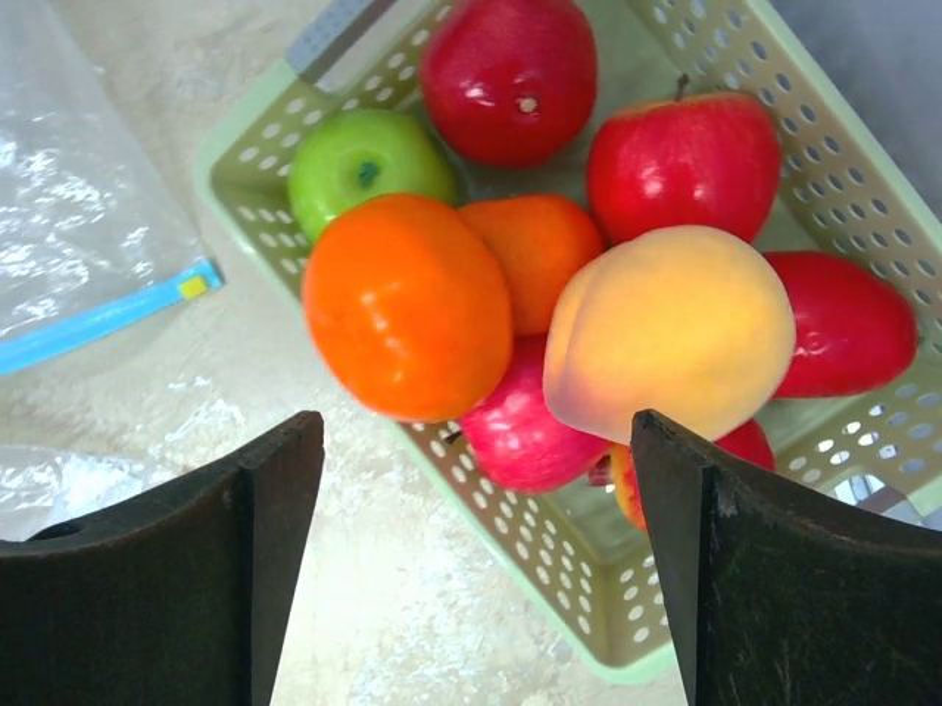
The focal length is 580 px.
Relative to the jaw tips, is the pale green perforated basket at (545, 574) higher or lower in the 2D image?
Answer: Lower.
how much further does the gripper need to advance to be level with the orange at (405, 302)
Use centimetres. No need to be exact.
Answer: 5 cm.
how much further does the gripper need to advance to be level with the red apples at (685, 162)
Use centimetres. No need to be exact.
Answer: 11 cm.
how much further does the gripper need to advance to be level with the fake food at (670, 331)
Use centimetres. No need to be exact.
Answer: 4 cm.
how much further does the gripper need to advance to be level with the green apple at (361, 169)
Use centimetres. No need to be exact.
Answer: 13 cm.
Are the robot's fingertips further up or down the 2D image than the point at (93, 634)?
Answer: Up.
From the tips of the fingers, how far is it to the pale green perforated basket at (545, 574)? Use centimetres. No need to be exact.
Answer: 14 cm.
